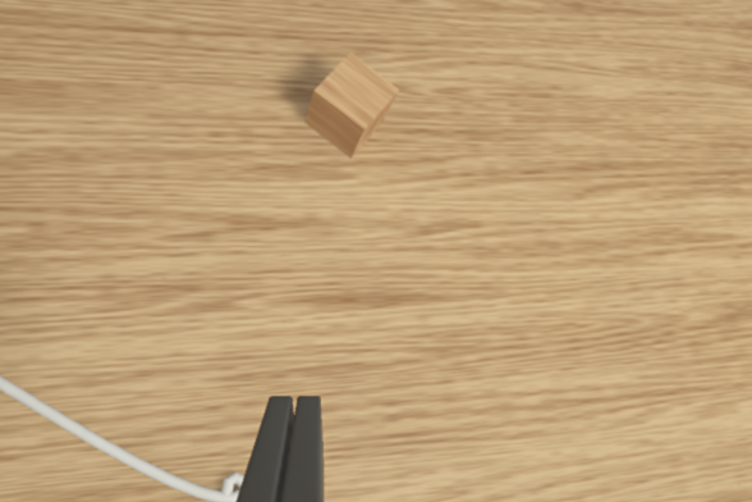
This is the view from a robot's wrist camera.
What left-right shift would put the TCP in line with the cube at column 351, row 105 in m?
0.002 metres right or so.

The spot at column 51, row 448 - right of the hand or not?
No.

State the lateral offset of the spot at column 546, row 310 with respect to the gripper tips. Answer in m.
Around 0.105 metres right.

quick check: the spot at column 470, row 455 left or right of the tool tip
The answer is right.

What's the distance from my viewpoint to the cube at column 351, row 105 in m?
The cube at column 351, row 105 sits about 0.355 metres away.

